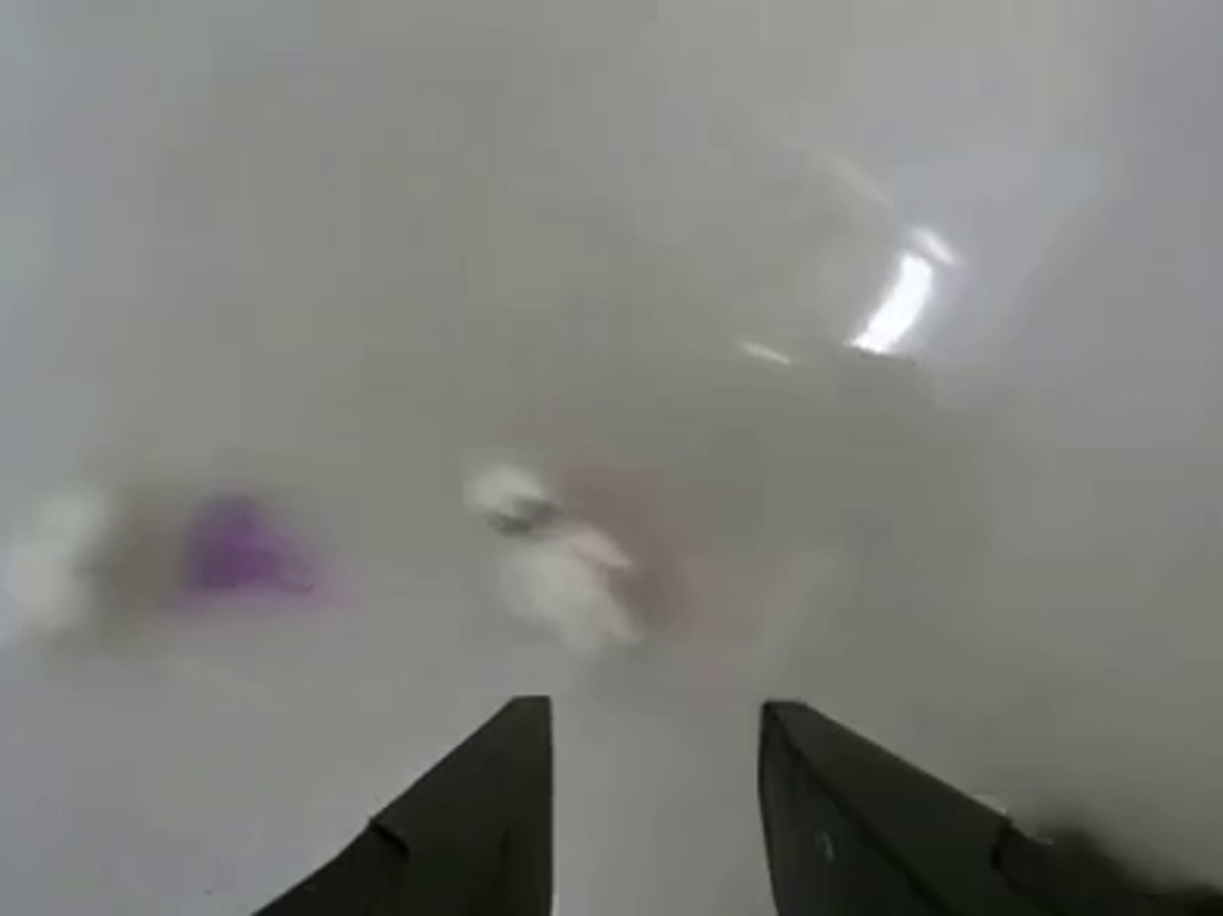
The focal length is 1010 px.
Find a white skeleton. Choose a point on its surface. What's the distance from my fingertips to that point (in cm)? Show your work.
Where the fingertips would meet: at (662, 743), depth ~ 11.0 cm
White skeleton: at (569, 563), depth ~ 17.1 cm
Ahead = object depth - fingertip depth = 17.1 - 11.0 = 6.1 cm
Right of the fingertips ~ -1.0 cm
Down from the fingertips ~ -2.0 cm
Total distance = sqrt(ahead**2 + right**2 + down**2) = sqrt(6.1**2 + (-1.0)**2 + (-2.0)**2) = 6.5 cm
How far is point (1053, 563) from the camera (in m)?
0.178
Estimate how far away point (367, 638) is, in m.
0.186
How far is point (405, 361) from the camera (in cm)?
17.2
